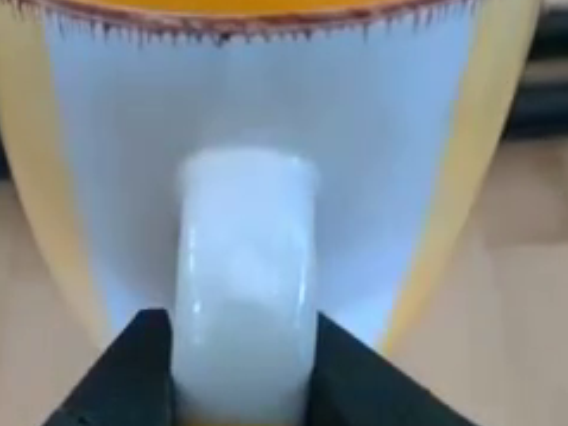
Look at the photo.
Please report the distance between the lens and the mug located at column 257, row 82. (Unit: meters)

About 0.09 meters

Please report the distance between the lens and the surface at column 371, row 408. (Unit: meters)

About 0.08 meters

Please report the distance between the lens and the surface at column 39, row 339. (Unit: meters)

About 0.28 meters

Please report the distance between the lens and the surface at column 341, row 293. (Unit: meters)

About 0.11 meters

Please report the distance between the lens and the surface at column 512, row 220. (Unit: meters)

About 0.33 meters

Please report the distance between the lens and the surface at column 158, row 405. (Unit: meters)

About 0.08 meters

